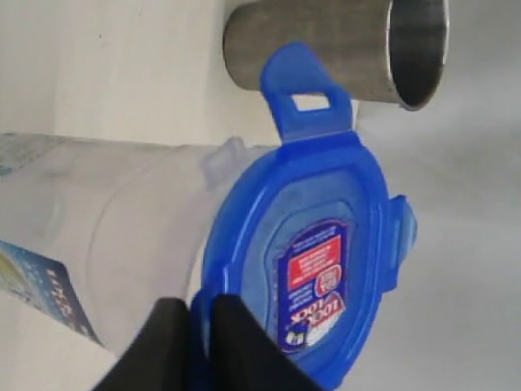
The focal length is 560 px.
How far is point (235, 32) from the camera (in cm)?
40.1
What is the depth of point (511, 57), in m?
0.477
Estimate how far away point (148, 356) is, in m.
0.089
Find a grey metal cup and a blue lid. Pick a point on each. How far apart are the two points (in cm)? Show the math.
Grey metal cup: pixel (376, 25), depth ≈ 31.6 cm
Blue lid: pixel (310, 240), depth ≈ 16.0 cm
Gap in the image plane ≈ 13.2 cm
Depth gap = 31.6 - 16.0 = 15.6 cm
Distance = √(gap in the image plane² + depth gap²) = √(13.2² + 15.6²) = 20.4 cm
